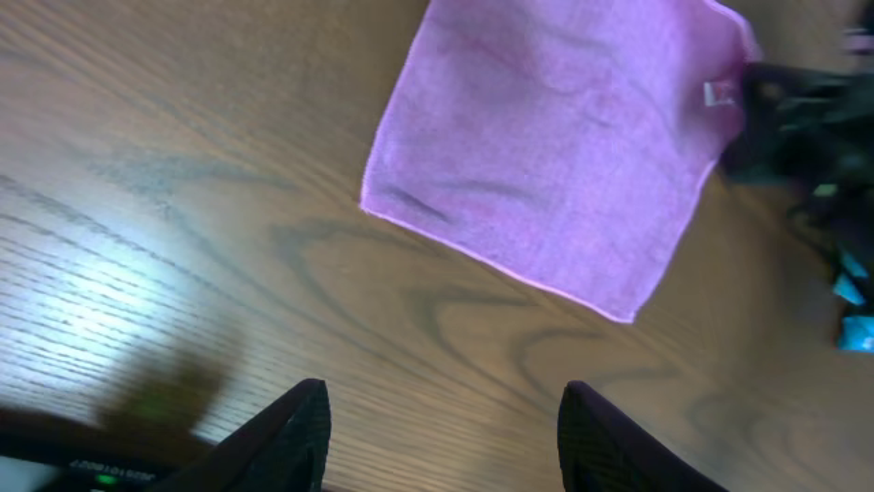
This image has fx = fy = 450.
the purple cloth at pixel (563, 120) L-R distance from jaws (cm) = 10 right
